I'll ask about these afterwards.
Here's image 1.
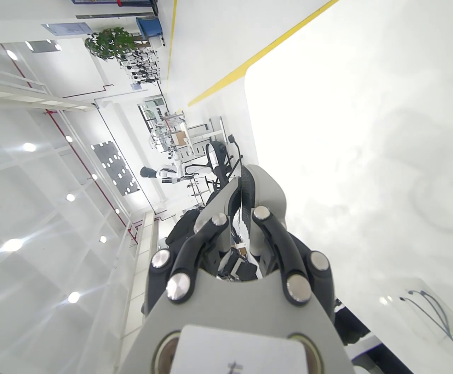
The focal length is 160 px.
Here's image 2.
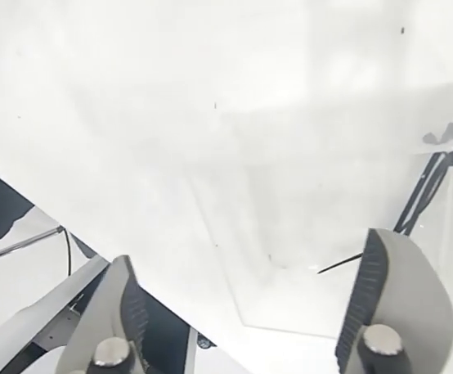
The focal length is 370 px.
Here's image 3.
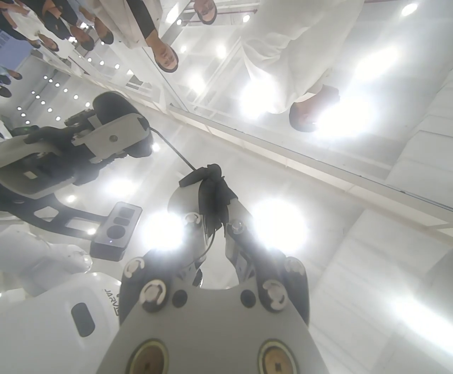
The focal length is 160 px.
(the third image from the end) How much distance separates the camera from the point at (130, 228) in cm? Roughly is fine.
It's 617 centimeters away.
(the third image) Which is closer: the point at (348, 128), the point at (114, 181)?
The point at (348, 128) is in front.
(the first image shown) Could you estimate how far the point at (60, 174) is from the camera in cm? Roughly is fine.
It's 450 centimeters away.
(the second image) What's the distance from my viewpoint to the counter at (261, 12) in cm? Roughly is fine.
Its depth is about 14 centimeters.
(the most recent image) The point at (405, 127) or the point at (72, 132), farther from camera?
The point at (405, 127), by depth.
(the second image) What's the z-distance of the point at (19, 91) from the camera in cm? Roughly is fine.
About 21 centimeters from the camera.
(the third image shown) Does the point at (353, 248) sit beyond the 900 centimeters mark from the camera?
No.
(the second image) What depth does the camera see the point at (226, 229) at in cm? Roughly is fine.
The depth is 20 centimeters.
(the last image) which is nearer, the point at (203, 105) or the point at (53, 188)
The point at (53, 188), it seems.
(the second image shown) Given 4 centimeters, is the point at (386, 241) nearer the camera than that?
No.
